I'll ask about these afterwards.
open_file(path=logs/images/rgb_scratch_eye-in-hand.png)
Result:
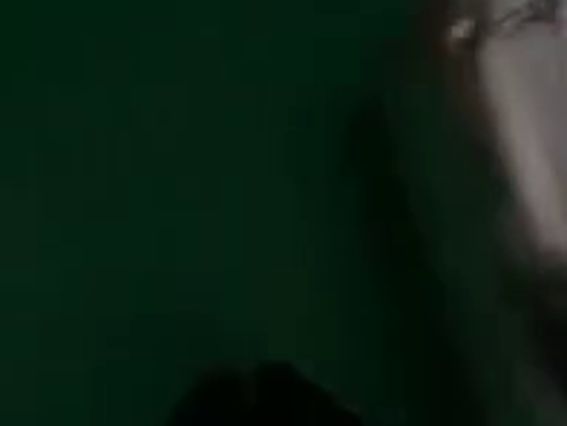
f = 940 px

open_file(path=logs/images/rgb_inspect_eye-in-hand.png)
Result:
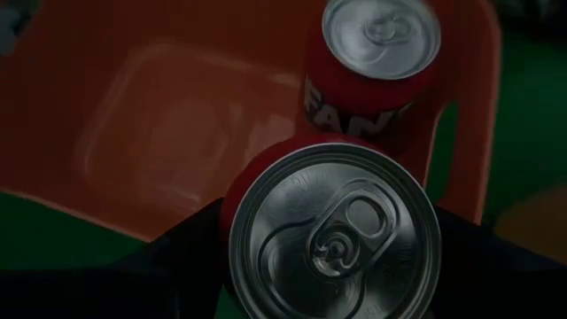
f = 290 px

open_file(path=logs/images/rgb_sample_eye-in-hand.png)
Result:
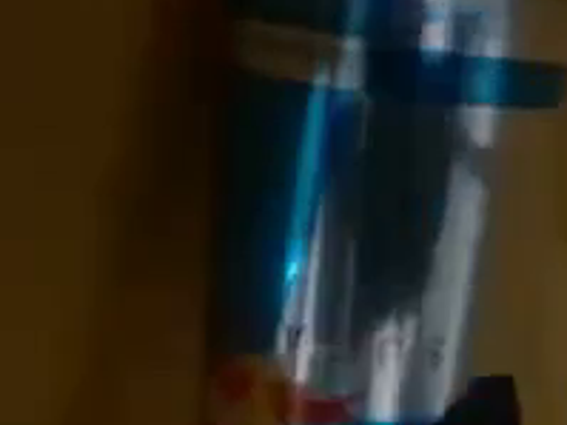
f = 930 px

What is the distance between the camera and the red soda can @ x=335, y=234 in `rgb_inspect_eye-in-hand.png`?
It's about 74 millimeters away.
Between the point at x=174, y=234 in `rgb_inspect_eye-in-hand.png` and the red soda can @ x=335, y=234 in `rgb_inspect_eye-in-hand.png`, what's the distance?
About 42 millimeters apart.
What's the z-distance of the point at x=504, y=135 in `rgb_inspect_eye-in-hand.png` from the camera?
The point at x=504, y=135 in `rgb_inspect_eye-in-hand.png` sits about 252 millimeters away.
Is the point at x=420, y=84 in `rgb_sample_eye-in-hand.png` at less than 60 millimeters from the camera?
No
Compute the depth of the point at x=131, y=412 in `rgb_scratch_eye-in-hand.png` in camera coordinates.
The point at x=131, y=412 in `rgb_scratch_eye-in-hand.png` sits about 146 millimeters away.
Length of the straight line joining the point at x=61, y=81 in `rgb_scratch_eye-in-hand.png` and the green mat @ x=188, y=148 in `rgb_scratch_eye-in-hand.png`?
About 24 millimeters, straight-line.
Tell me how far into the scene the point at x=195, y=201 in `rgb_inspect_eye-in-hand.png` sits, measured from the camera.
The depth is 222 millimeters.
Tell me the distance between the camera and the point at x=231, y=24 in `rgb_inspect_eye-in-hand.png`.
That's 238 millimeters.
